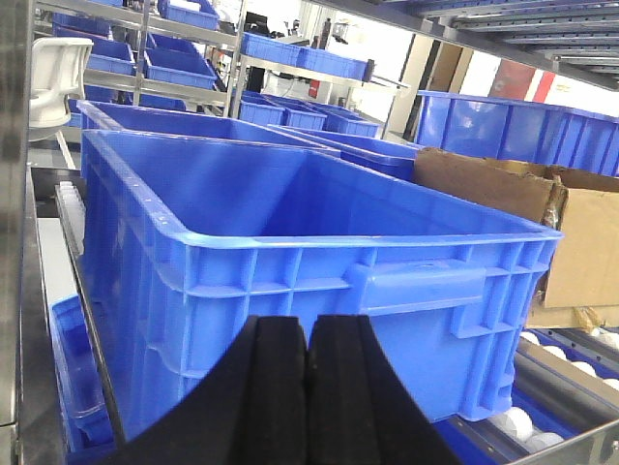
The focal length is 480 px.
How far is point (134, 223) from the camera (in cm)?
31.3
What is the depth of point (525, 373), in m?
0.52
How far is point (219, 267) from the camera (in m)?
0.24
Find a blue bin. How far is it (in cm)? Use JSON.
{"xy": [291, 194], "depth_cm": 72.1}
